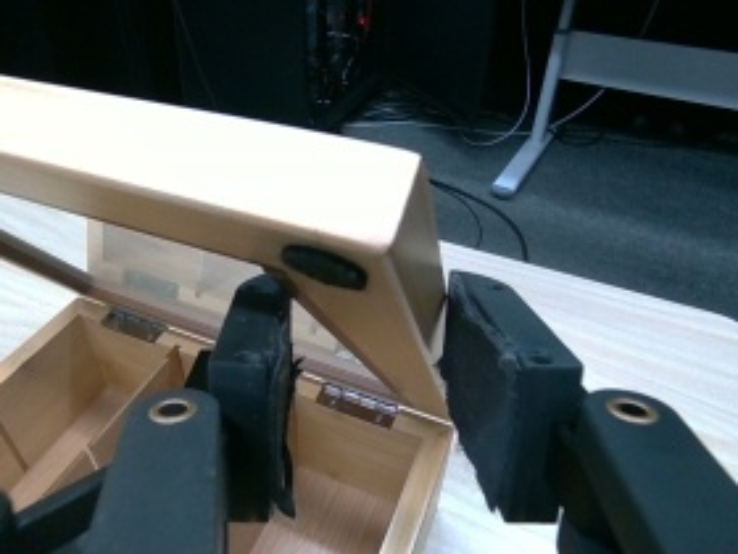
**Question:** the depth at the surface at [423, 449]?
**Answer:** 0.8 feet

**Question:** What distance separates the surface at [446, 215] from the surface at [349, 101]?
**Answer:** 2.2 feet

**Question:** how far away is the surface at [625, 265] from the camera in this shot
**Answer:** 5.3 feet

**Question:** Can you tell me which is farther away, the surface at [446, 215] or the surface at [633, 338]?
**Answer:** the surface at [446, 215]

